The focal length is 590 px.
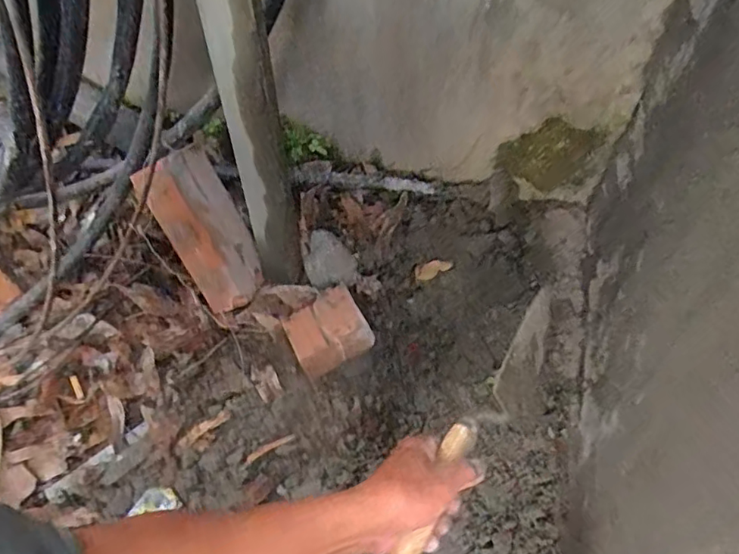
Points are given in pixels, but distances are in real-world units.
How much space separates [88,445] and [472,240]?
57.4cm

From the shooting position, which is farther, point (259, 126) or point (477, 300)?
point (477, 300)

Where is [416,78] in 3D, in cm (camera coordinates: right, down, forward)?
(5.9, -25.0, 73.9)

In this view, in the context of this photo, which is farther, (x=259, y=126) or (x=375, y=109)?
(x=375, y=109)

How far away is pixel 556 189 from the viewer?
82.3 cm

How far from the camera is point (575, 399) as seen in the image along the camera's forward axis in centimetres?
68.7

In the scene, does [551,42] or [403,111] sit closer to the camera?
[551,42]

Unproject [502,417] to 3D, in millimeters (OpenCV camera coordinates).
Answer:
(124, 131, 546)

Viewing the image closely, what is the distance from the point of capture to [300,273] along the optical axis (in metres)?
0.813

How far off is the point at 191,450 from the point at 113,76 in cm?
42.4

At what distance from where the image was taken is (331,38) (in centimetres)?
71.7

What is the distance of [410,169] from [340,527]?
1.753 feet

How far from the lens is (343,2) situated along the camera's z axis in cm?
65.9

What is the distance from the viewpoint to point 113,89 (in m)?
0.571

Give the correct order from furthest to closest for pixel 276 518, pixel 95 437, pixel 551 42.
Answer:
pixel 95 437
pixel 551 42
pixel 276 518

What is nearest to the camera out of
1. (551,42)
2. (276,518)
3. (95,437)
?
(276,518)

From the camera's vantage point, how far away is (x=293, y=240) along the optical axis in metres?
0.766

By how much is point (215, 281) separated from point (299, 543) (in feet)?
1.321

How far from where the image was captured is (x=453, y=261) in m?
0.835

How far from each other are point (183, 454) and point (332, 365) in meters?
0.206

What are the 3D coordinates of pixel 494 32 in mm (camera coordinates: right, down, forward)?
(136, -265, 635)

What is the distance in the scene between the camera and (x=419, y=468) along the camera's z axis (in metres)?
0.489

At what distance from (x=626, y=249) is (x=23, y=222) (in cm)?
86.6
